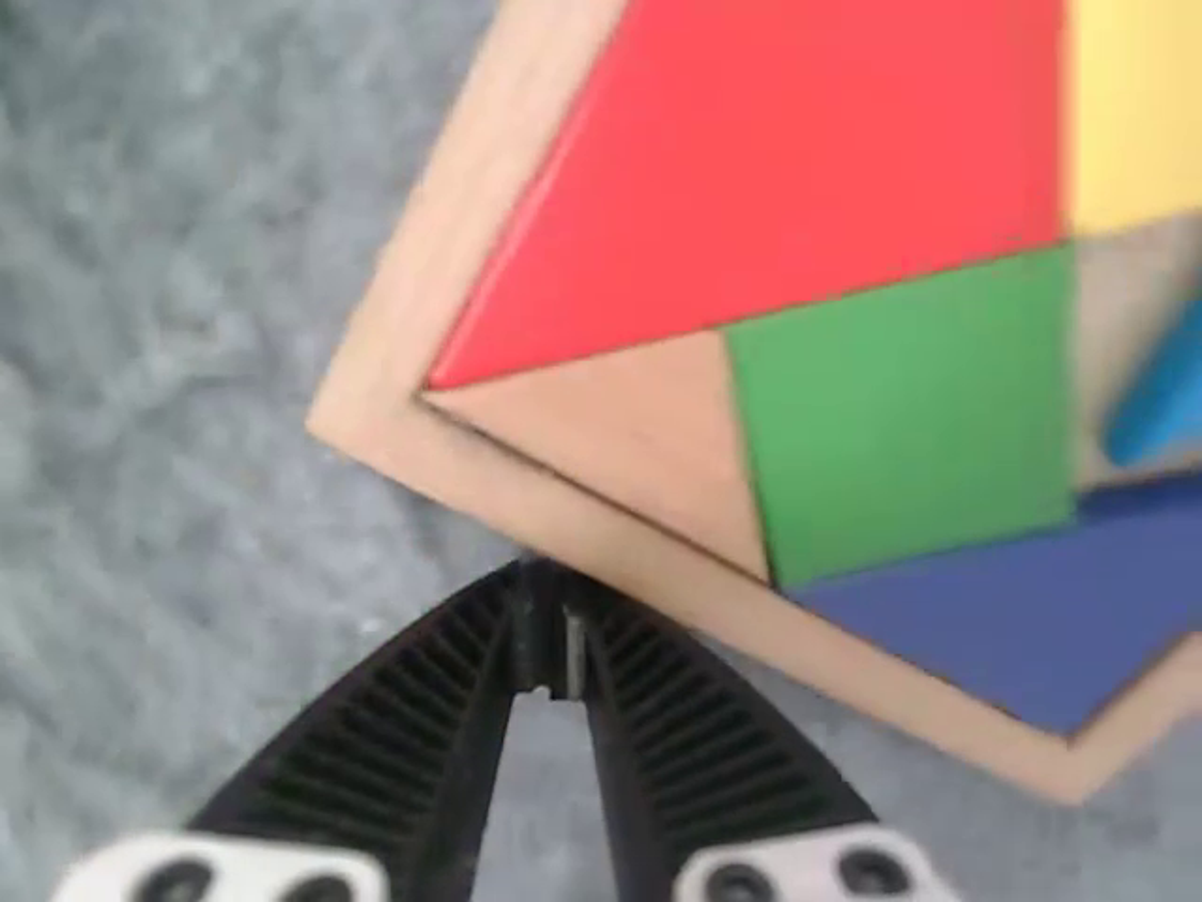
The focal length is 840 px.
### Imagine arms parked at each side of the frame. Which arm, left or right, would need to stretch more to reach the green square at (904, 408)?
left

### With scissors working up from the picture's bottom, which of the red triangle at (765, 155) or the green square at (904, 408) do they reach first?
the green square

